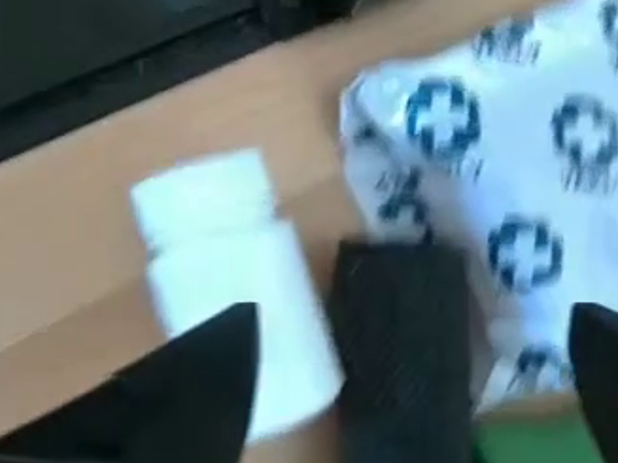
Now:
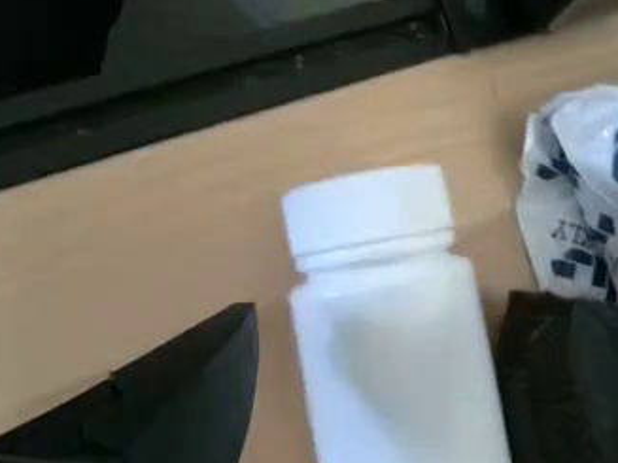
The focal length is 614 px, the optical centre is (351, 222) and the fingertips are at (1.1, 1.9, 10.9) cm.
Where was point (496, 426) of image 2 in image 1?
[323, 344]
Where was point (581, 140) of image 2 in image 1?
[382, 109]
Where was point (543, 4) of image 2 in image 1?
out of view
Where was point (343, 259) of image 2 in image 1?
[184, 235]
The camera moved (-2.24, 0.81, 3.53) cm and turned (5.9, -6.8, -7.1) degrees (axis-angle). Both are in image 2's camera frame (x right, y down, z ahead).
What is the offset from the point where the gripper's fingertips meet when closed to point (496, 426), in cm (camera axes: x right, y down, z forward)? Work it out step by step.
In image 1: (323, 344)
Lens distortion: small
Without the rotation = (323, 344) rotated by (-5.9, 6.8, 7.1) degrees = (377, 411)
Disparity in x = 377 - 496 = -119 px
Pixels from centre = 377 - 351 = 26 px
Depth = (focal length × move right - pixels from centre × move ahead) / disparity = (614 × (-2.24) - 26 × 3.53) / (-119) = (-1375.36 - 91.78) / (-119) = -1467.14 / (-119) = 12.3 cm
Right of the camera = (x - centre x) × depth / focal length = (496 - 351) × 12.3 / 614 = 2.9 cm
Down from the camera = (y - centre y) × depth / focal length = (426 - 222) × 12.3 / 614 = 4.1 cm
Offset = (right, down, depth) - fingertips = (2.9, 4.1, 12.3) - (1.1, 1.9, 10.9) = (1.8, 2.2, 1.4) cm
If I closed now, would that point be between the fingertips? no
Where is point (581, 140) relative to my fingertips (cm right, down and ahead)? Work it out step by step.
In image 1: (382, 109)
Lens distortion: small
Without the rotation = (382, 109) rotated by (-5.9, 6.8, 7.1) degrees = (465, 181)
Disparity in x = 465 - 581 = -116 px
Pixels from centre = 465 - 351 = 114 px
Depth = (focal length × move right - pixels from centre × move ahead) / disparity = (614 × (-2.24) - 114 × 3.53) / (-116) = (-1375.36 - 402.42) / (-116) = -1777.78 / (-116) = 15.3 cm
Right of the camera = (x - centre x) × depth / focal length = (581 - 351) × 15.3 / 614 = 5.7 cm
Down from the camera = (y - centre y) × depth / focal length = (140 - 222) × 15.3 / 614 = -2.0 cm
Offset = (right, down, depth) - fingertips = (5.7, -2.0, 15.3) - (1.1, 1.9, 10.9) = (4.6, -3.9, 4.4) cm
If I closed now, would that point be between the fingertips? no
